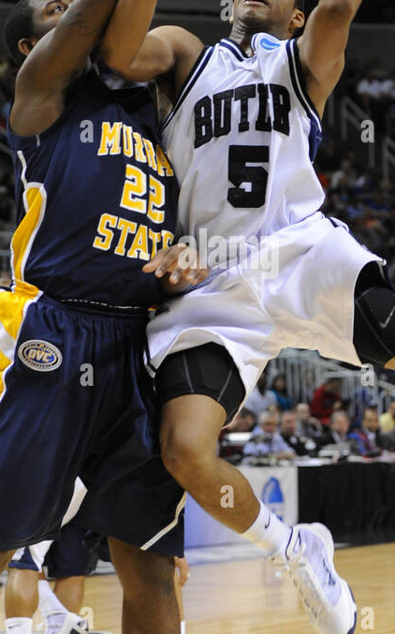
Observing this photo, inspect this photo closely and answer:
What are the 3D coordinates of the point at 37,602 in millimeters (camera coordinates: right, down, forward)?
(-761, 1363, 7258)

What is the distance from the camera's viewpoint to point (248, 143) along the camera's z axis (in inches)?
182

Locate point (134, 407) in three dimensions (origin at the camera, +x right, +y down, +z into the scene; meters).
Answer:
(-0.18, 0.26, 4.38)

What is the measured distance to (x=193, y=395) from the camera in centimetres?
436

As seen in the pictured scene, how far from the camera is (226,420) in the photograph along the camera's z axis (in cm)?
448

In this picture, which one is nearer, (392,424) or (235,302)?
(235,302)

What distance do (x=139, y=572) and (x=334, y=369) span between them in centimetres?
1485

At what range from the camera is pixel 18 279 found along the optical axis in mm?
4507

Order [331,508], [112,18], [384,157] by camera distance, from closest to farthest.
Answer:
[112,18] → [331,508] → [384,157]

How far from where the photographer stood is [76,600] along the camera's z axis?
295 inches

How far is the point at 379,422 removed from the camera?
16.0 meters

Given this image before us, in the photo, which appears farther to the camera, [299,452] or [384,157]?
[384,157]

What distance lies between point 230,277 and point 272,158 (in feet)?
1.34

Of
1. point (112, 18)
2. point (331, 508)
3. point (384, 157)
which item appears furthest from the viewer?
point (384, 157)

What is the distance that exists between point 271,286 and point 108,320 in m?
0.52

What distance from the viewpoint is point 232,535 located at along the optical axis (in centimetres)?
1478

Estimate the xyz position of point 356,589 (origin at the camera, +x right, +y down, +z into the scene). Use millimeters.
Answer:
(1195, 2051, 11396)

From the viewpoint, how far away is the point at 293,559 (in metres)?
4.51

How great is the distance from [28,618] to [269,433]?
733 centimetres

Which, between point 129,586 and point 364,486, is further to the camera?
point 364,486

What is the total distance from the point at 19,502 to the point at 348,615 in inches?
41.8

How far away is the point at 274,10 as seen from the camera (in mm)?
4979

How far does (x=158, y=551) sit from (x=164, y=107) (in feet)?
4.66
